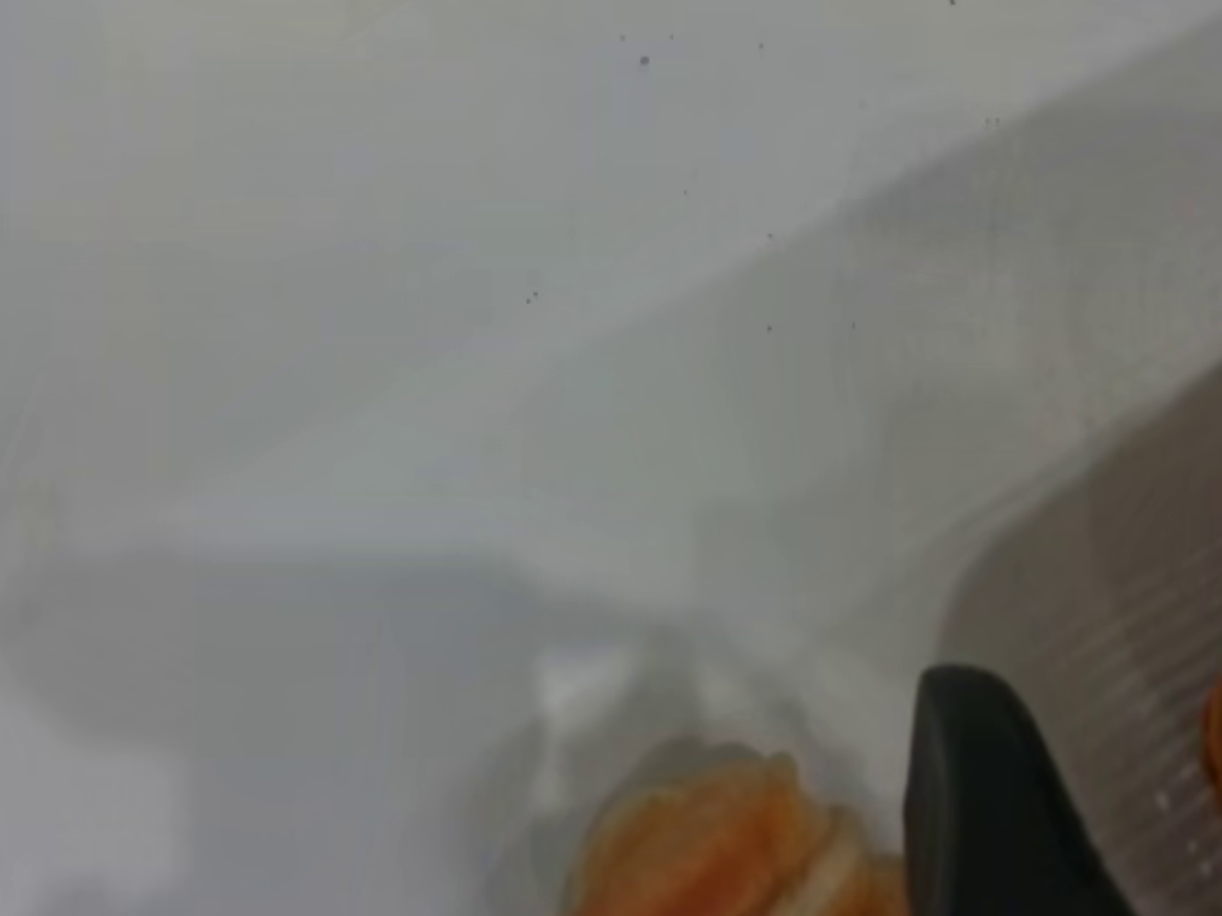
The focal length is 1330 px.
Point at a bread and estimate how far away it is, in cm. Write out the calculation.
Position in the image: (713, 871)
Edge pixels: (578, 862), (882, 862)
Apparent size = 882 - 578 = 304 px
Real size ≈ 5.2 cm
Distance from the camera = focal length · real size / apparent size = 1330 · 5.2 / 304 = 22.8 cm
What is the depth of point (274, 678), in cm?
24.5
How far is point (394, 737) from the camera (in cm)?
24.7
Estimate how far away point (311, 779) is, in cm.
24.3
